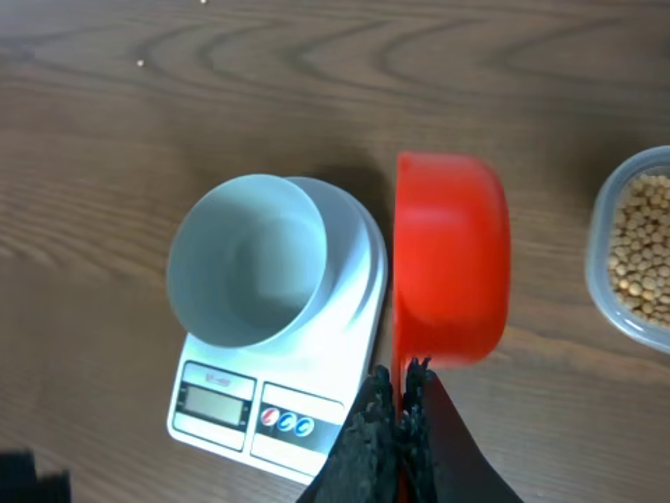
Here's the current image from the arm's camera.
Q: how long is the thing, the scoop near x=452, y=218
Report lengths in cm.
A: It's 5 cm long.
Q: How far should the jaws open to grab the scoop near x=452, y=218 in cm?
A: It measures about 3 cm.
Q: Which has the larger distance to the camera, the scale near x=263, y=396 or the scoop near x=452, y=218?
A: The more distant is the scale.
